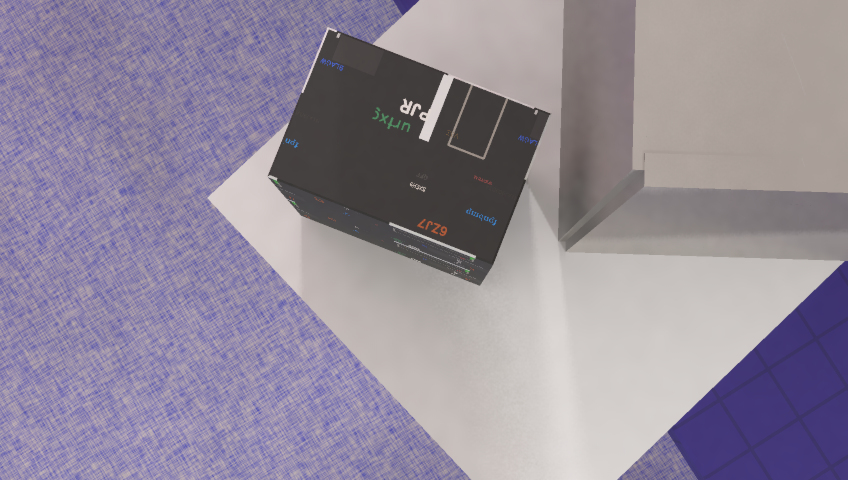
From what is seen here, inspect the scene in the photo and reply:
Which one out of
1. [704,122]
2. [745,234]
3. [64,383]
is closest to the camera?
[704,122]

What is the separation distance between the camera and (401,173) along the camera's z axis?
0.571m

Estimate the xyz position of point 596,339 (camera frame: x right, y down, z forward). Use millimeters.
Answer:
(79, 45, 717)

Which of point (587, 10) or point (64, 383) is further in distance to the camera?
point (64, 383)

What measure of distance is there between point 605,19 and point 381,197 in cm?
10.3

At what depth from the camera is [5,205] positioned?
1471 millimetres

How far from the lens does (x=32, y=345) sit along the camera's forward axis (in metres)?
1.461

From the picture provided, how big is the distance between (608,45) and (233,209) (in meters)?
0.249

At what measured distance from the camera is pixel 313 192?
57.0cm

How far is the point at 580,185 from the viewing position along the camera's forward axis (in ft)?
2.025

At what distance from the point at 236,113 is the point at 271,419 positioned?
288 millimetres

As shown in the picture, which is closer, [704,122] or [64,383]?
[704,122]

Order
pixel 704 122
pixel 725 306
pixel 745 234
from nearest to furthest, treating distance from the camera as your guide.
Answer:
pixel 704 122
pixel 745 234
pixel 725 306

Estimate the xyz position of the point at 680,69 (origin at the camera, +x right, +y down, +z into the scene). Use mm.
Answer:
(75, -50, 458)

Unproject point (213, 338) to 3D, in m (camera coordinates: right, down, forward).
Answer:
(-0.196, 0.092, 1.461)

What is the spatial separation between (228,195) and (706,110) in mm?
317

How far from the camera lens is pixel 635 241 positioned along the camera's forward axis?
64.9 centimetres

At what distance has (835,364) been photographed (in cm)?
71.7

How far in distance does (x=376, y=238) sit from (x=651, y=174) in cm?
23.5

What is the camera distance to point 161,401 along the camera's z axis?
1.456 m

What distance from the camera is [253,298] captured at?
1463 mm

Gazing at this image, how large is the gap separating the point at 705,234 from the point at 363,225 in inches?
5.28
